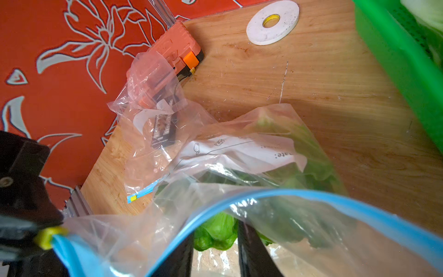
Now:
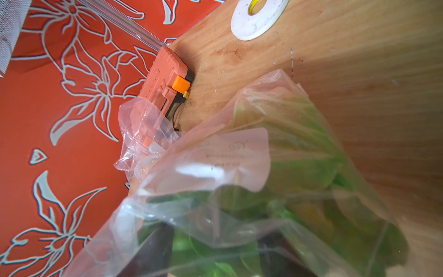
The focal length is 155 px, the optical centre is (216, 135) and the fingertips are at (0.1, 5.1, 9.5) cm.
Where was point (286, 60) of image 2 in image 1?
[282, 68]
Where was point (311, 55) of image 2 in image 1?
[298, 69]
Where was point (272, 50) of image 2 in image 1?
[274, 58]
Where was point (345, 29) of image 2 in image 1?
[322, 60]
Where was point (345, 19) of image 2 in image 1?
[323, 54]
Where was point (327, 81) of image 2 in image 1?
[305, 89]
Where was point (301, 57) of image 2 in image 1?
[292, 69]
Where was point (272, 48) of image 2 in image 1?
[274, 56]
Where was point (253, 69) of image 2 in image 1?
[257, 67]
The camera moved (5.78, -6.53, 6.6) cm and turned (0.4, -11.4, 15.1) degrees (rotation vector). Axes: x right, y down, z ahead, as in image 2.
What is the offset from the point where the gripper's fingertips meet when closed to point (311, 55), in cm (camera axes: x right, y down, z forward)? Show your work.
In image 1: (298, 69)
Lens distortion: small, but non-square pixels can throw off triangulation
Depth by eye: about 20.9 cm
Right of the camera: about 12.8 cm
Down from the camera: about -10.0 cm
From the fingertips = (right, down, depth) - fingertips = (12.8, -10.0, 20.9) - (0.1, 5.1, 9.5) = (12.7, -15.1, 11.4) cm
Between the fingers? no
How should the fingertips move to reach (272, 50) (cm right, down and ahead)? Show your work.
In image 1: (274, 58)
Lens distortion: small, but non-square pixels can throw off triangulation
Depth by eye: about 25.4 cm
Right of the camera: about 9.2 cm
Down from the camera: about -12.8 cm
From the fingertips = (right, down, depth) - fingertips = (9.2, -12.8, 25.4) - (0.1, 5.1, 9.5) = (9.1, -17.9, 15.9) cm
Between the fingers? no
